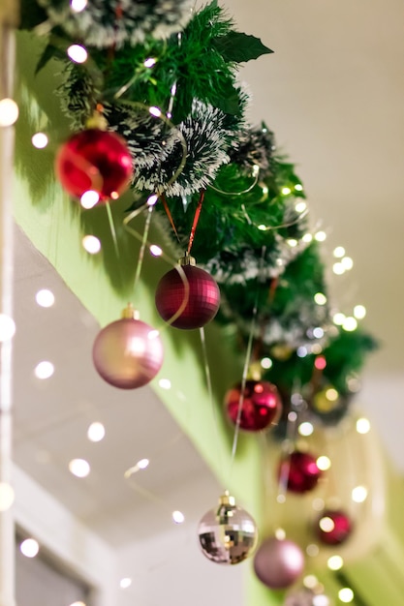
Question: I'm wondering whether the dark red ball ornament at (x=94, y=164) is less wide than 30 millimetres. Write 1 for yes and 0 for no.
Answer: 0

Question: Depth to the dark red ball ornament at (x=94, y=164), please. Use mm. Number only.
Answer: 895

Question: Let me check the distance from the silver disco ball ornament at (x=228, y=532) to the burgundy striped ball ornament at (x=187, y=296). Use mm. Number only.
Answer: 256

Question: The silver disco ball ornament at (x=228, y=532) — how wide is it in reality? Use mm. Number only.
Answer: 59

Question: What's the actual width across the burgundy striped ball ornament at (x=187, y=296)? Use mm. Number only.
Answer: 59

